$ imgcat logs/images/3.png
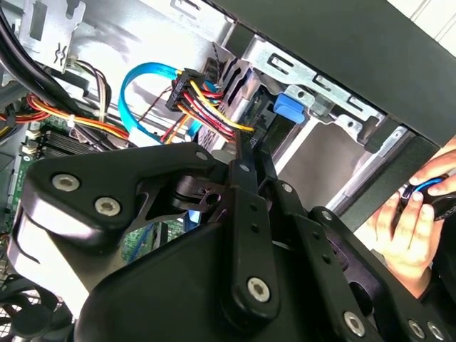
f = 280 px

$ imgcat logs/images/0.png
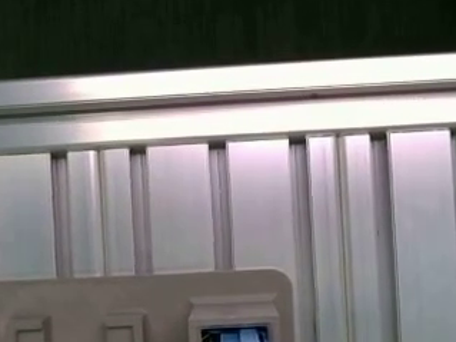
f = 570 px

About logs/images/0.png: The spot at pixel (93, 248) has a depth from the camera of 11in.
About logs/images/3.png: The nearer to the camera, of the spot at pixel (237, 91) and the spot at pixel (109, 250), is the spot at pixel (109, 250).
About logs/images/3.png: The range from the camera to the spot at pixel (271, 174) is 5in.
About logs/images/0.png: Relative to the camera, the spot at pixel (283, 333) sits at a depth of 11in.
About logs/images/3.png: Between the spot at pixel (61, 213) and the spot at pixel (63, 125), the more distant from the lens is the spot at pixel (63, 125).
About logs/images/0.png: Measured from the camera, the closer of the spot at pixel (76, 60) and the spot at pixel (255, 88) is the spot at pixel (255, 88).
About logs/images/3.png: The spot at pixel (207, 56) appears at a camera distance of 11in.
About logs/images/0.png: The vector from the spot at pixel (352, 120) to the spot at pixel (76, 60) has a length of 34in.
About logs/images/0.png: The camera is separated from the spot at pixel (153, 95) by 11in.
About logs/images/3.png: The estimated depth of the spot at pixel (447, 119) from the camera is 6in.
